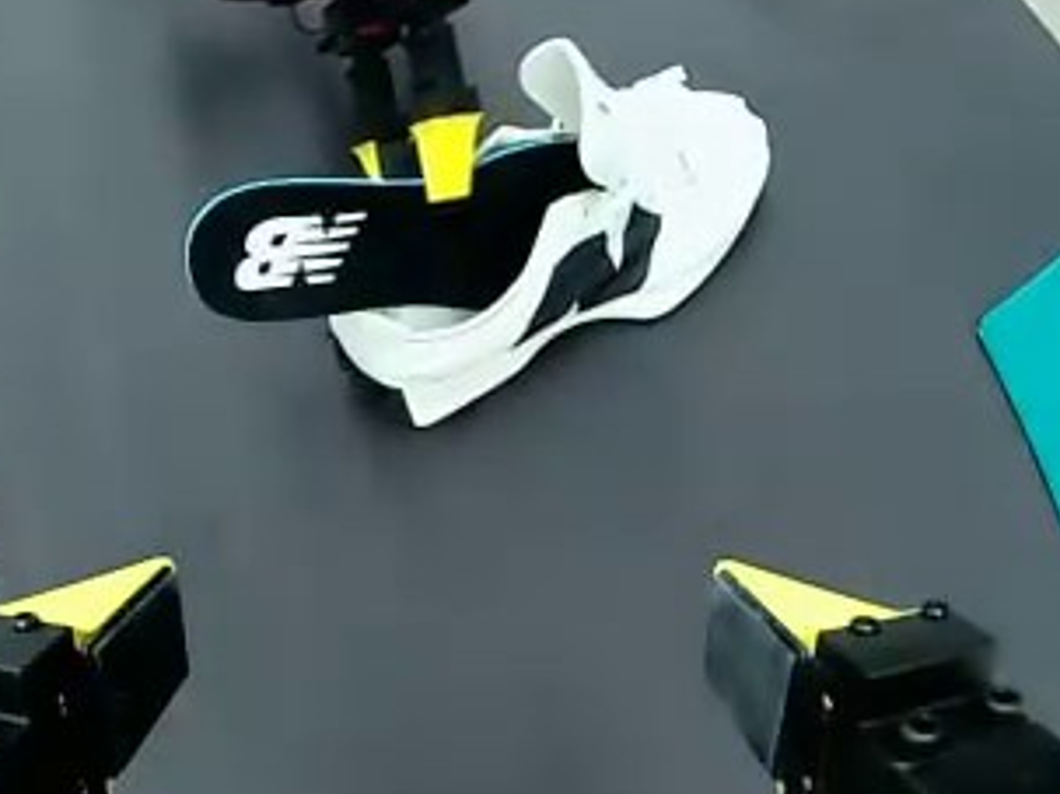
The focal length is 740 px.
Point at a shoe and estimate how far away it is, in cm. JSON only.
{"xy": [631, 243], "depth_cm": 38.7}
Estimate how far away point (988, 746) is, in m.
0.05
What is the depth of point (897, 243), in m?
0.43
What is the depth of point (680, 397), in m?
0.41
